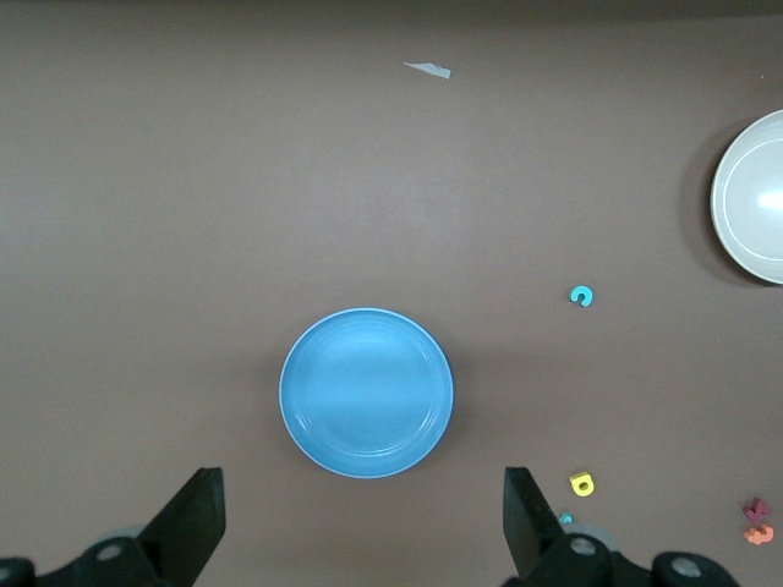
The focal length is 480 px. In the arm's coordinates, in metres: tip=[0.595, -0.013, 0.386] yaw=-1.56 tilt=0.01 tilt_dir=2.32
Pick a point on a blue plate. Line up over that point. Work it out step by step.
Blue plate: at (365, 379)
Going straight down, the gripper lands at: (389, 321)
Offset right in the image ≈ -0.031 m
Offset up in the image ≈ -0.070 m
Image right, in the arm's axes = (cos(yaw), sin(yaw)) = (cos(-1.56), sin(-1.56)) = (0.011, -1.000)
Image up, in the arm's axes = (-sin(yaw), cos(yaw)) = (1.000, 0.011)
Move = offset right · image right + offset up · image up = -0.031 · (0.011, -1.000) + (-0.070) · (1.000, 0.011) = (-0.070, 0.030) m
New position = tip + move = (0.595, -0.013) + (-0.070, 0.030) = (0.525, 0.017) m
Distance to move = √((-0.070)² + 0.030²) = 0.076 m
Lined up already (within 0.02 m)? 0.076 ≥ 0.02, so no
